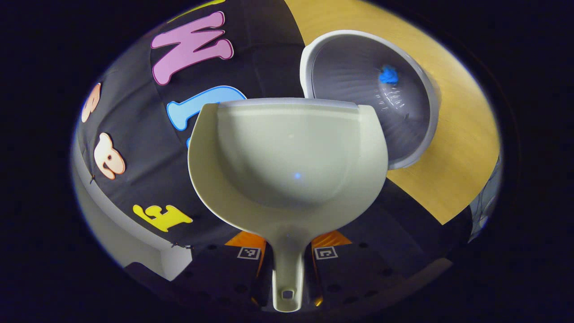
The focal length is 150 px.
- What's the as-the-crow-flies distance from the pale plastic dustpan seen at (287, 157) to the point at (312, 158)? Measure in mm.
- 29mm
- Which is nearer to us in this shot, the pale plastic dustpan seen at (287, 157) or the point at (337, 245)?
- The point at (337, 245)
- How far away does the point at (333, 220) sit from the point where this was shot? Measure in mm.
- 125mm
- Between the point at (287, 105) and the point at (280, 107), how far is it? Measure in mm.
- 10mm
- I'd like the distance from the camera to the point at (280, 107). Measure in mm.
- 158mm
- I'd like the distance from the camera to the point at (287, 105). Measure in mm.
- 156mm
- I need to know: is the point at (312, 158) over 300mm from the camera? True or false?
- False
